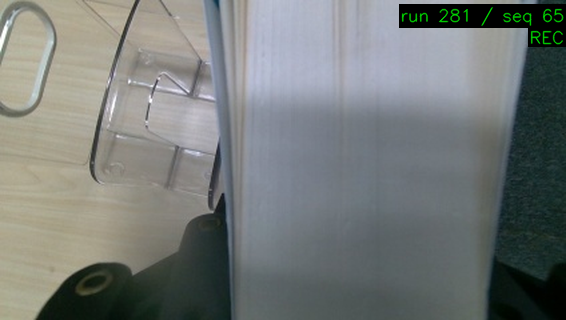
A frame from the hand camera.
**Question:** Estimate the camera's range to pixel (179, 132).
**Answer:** 0.308 m

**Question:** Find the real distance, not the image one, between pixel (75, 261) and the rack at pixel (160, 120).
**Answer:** 0.171 m

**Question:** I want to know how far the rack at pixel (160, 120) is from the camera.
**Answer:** 0.310 m

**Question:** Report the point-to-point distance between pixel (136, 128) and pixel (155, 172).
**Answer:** 0.053 m

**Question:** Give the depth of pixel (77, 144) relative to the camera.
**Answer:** 0.311 m

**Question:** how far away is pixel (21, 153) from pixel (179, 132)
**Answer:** 0.176 m

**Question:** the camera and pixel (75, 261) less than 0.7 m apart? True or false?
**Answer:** true

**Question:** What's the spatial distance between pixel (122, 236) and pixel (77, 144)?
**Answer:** 0.112 m

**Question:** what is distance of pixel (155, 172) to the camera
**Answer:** 0.304 m

